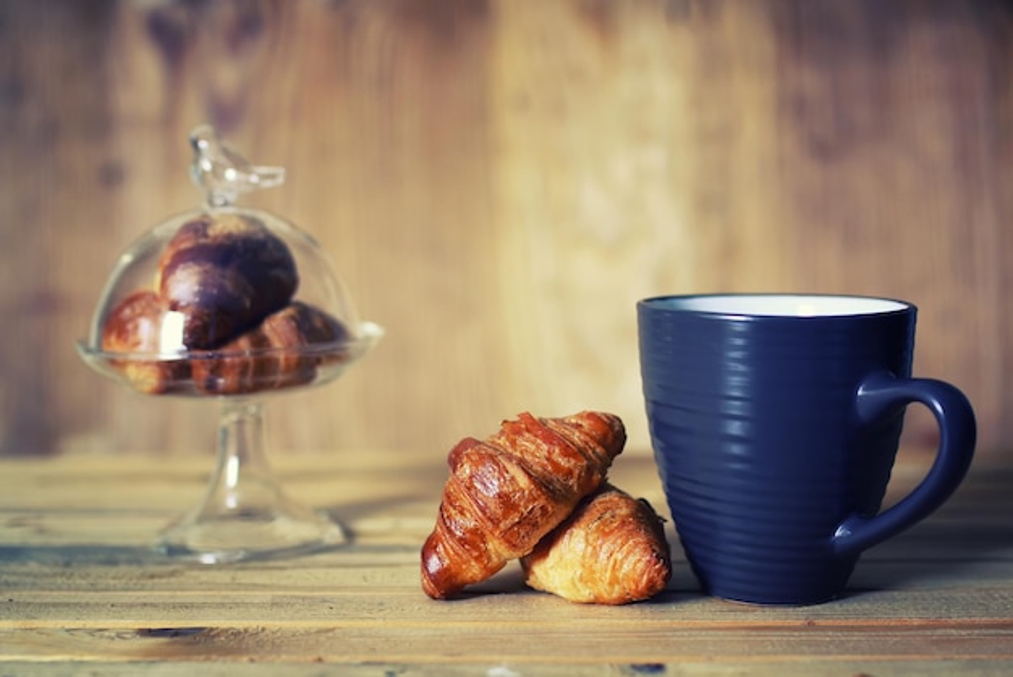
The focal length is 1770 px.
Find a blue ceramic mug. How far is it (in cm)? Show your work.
Pixel: (787, 434)
Endpoints: (719, 295), (851, 570)
Apparent size = √((851 − 719)² + (570 − 295)²) = 305 px
Real size ≈ 10.9 cm
Distance = focal length × real size / apparent size = 1770 × 10.9 / 305 = 63.3 cm
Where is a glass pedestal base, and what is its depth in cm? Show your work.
Pixel: (246, 504)
Endpoints: (224, 400), (267, 557)
Apparent size = √((267 − 224)² + (557 − 400)²) = 163 px
Real size ≈ 7.1 cm
Distance = focal length × real size / apparent size = 1770 × 7.1 / 163 = 77.1 cm
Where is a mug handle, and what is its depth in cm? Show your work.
Pixel: (937, 475)
Endpoints: (868, 548), (942, 381)
Apparent size = √((942 − 868)² + (548 − 381)²) = 183 px
Real size ≈ 6.3 cm
Distance = focal length × real size / apparent size = 1770 × 6.3 / 183 = 60.9 cm
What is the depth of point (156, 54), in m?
0.98
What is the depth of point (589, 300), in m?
0.99
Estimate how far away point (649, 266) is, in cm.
98.2
